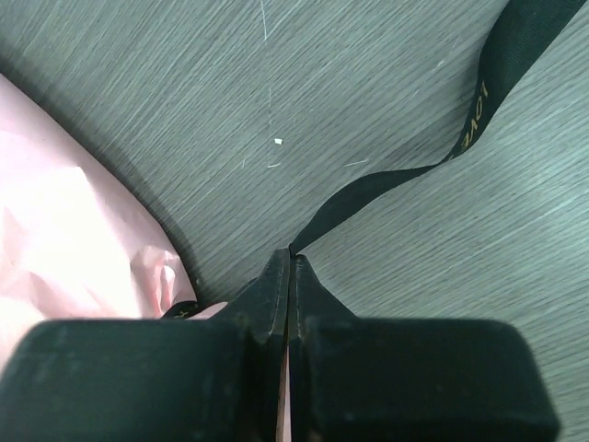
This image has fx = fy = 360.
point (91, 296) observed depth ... 20.3 centimetres.
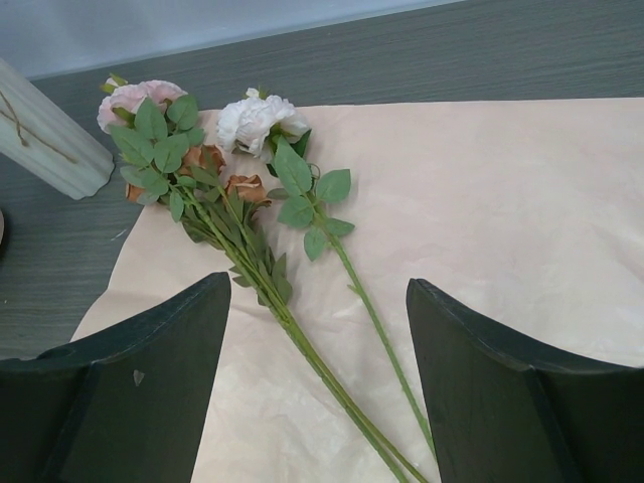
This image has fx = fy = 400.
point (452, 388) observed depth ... 9.9 centimetres.
